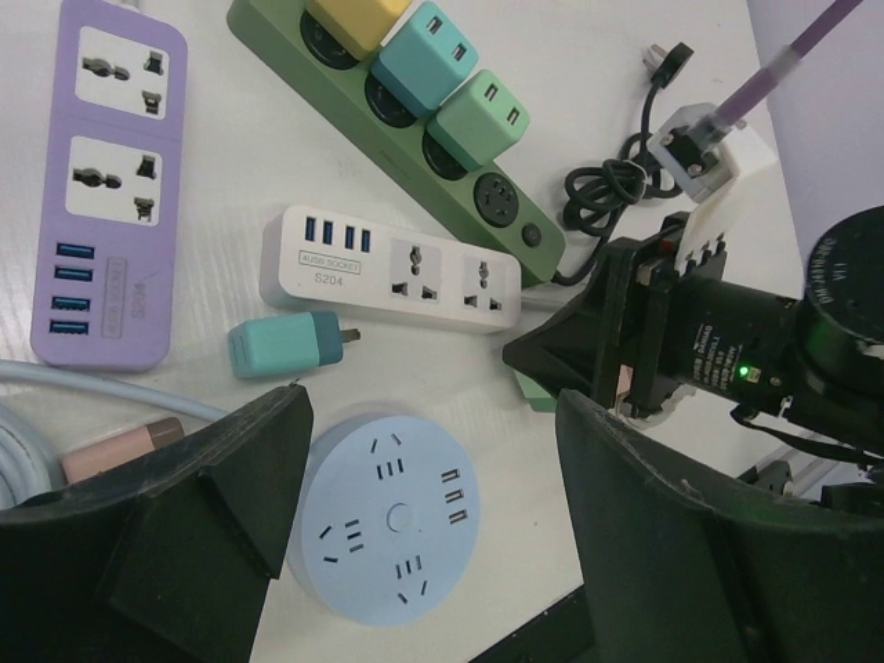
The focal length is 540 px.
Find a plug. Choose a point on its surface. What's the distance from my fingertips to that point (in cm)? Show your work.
Where the fingertips would meet: at (431, 395), depth ~ 15.0 cm
Plug: at (290, 344), depth ~ 25.0 cm
Ahead = object depth - fingertip depth = 25.0 - 15.0 = 10.0 cm
Right of the fingertips ~ -6.8 cm
Down from the fingertips ~ -1.3 cm
Straight-line distance = sqrt(ahead**2 + right**2 + down**2) = sqrt(10.0**2 + (-6.8)**2 + (-1.3)**2) = 12.2 cm
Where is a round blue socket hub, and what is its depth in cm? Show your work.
Pixel: (384, 531)
Edge pixels: (364, 624), (410, 418)
Apparent size = sqrt((410 - 364)**2 + (624 - 418)**2) = 211 px
True size ~ 10.5 cm
Depth = focal length * true size / apparent size = 540 * 10.5 / 211 = 26.9 cm
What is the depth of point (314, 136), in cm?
31.2
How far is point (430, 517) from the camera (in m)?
0.295
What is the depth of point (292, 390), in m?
0.135
